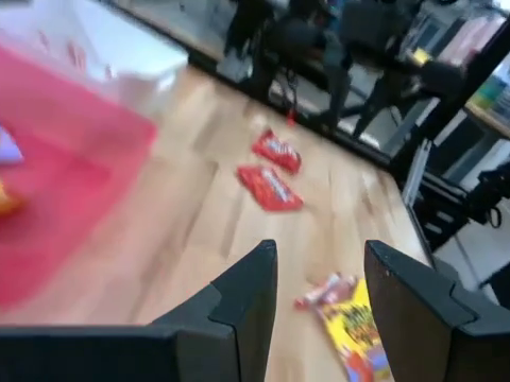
**In a list sorted by increasing x-coordinate, would an object exactly at the image centre come before or after the pink basket at (83, 139)?**
after

**Using clock directions with 12 straight ahead, is the pink basket at (83, 139) nearer 3 o'clock or 9 o'clock for someone in front of the camera facing it?**
3 o'clock

